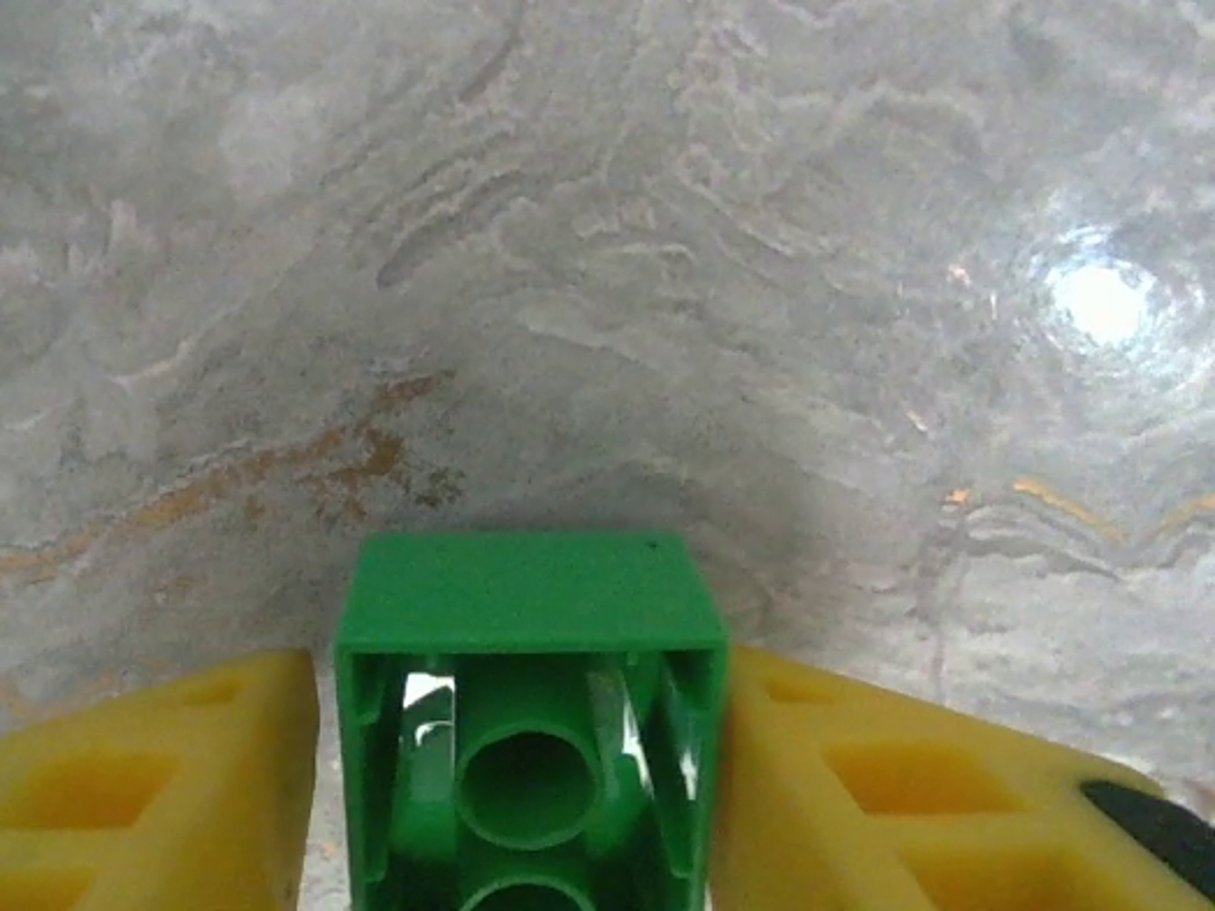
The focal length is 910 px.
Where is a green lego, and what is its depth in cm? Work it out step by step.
Location: (532, 678)
Edges: (342, 722), (719, 722)
Span in the image = 719 - 342 = 377 px
Physical span ≈ 3.2 cm
Distance from the camera = focal length * physical span / span in the image = 910 * 3.2 / 377 = 7.7 cm
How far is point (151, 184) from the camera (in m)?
0.086
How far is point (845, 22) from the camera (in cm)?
8.2
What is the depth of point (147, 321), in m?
0.089
